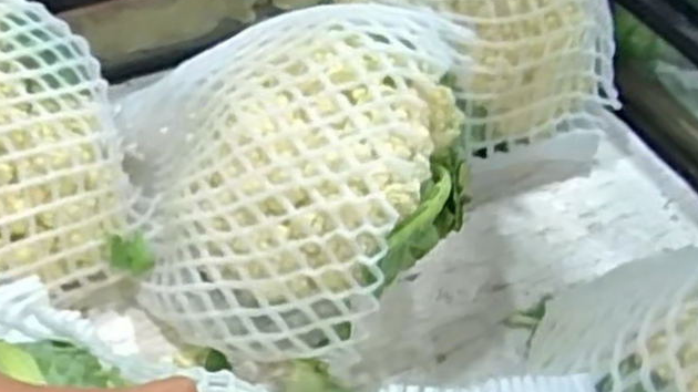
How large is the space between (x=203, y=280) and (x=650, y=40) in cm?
41.0

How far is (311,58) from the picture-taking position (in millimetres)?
516

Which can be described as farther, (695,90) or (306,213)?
(695,90)

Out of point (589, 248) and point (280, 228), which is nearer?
point (280, 228)

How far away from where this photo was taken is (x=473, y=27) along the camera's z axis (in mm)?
573

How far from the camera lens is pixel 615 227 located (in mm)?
618

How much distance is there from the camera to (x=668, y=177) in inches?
25.26

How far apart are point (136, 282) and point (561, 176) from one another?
12.47 inches

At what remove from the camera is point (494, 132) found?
0.61 m

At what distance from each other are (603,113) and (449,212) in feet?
0.69

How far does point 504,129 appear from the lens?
607 millimetres

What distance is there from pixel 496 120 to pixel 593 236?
108 millimetres

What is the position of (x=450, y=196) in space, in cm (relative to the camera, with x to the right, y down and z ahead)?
(5.9, 0.0, 50.3)

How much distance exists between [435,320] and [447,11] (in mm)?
203

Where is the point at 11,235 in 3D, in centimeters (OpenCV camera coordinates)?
(-20.2, 2.4, 52.7)

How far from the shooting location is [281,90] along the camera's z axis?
517 mm

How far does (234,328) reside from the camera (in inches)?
19.84

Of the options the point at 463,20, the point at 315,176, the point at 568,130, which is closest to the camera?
the point at 315,176

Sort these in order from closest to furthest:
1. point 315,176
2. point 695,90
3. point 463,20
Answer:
point 315,176 < point 463,20 < point 695,90

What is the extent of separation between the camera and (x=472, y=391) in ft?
1.48

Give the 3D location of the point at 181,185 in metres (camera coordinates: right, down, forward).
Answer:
(-0.103, -0.006, 0.535)

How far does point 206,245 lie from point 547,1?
27.9cm

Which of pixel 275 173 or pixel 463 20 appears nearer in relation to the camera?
pixel 275 173
